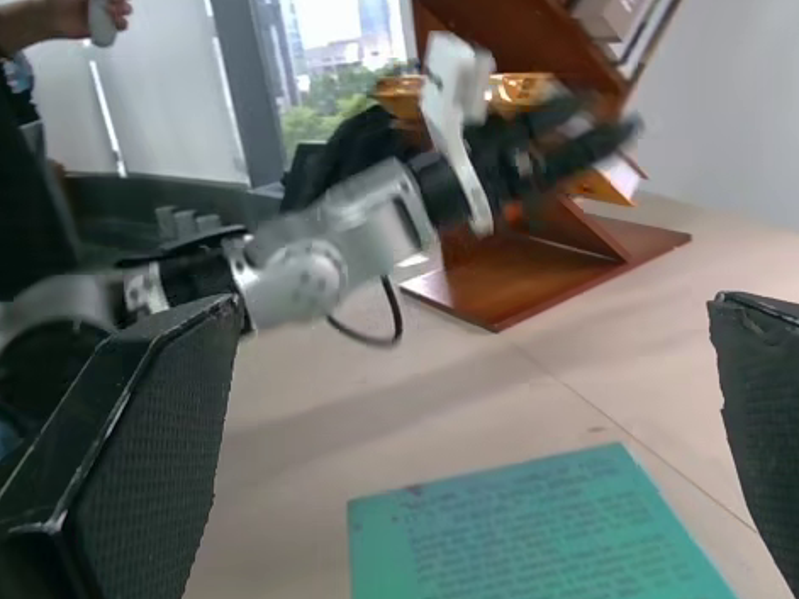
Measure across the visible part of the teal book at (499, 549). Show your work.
Actual span ≈ 16.6 cm
Edge pixels: (350, 549), (699, 549)
Span in pixels = 699 - 350 = 349 px
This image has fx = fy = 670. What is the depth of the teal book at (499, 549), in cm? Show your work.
Depth = focal length * actual span / span in pixels = 670 * 16.6 / 349 = 31.9 cm
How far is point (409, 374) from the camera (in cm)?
53.5
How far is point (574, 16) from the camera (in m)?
0.590
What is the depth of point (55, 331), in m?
0.334
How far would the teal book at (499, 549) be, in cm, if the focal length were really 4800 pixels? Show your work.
Depth = focal length * actual span / span in pixels = 4800 * 16.6 / 349 = 228.3 cm
